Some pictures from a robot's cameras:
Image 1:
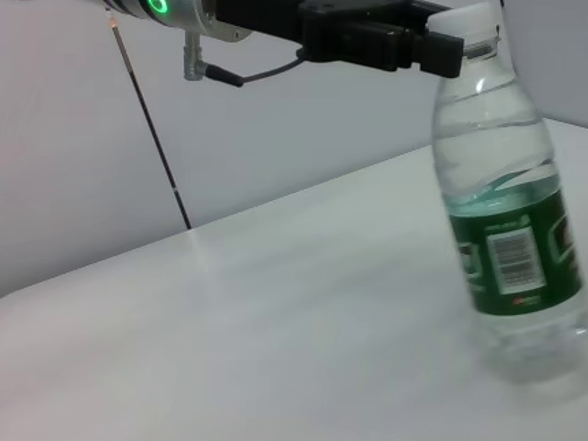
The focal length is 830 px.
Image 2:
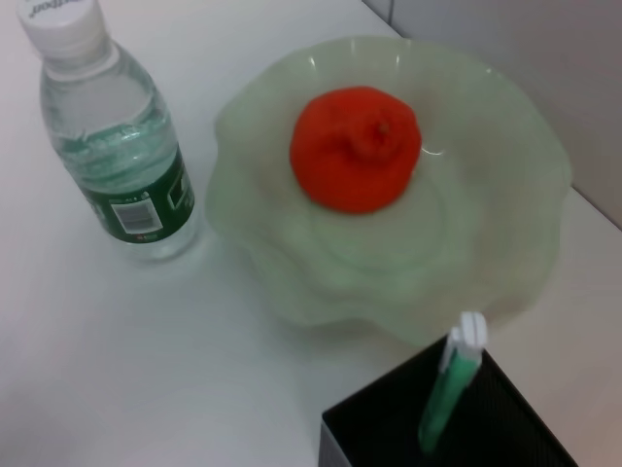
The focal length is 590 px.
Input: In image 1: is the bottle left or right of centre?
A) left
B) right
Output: B) right
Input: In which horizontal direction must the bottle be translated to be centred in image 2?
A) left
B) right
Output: B) right
